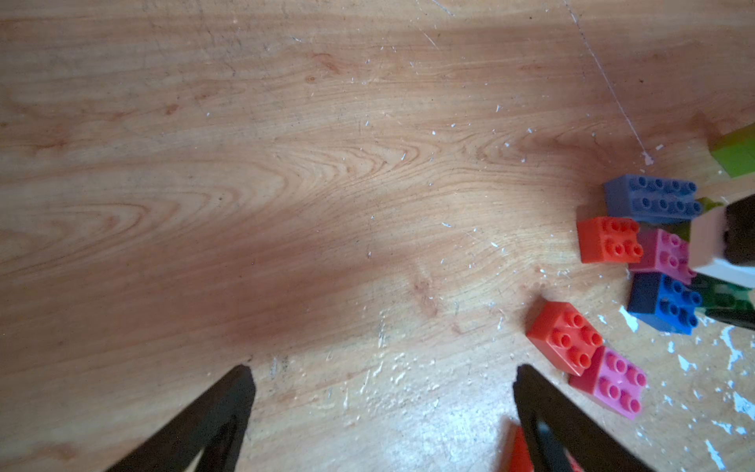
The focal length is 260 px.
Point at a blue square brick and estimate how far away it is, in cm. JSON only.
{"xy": [662, 302], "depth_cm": 19.1}
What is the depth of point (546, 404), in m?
0.076
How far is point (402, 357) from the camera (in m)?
0.170
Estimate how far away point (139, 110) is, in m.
0.176
